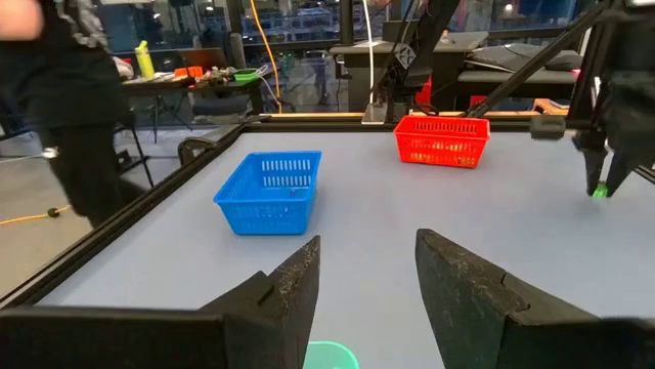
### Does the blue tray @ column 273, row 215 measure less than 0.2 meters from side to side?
Yes

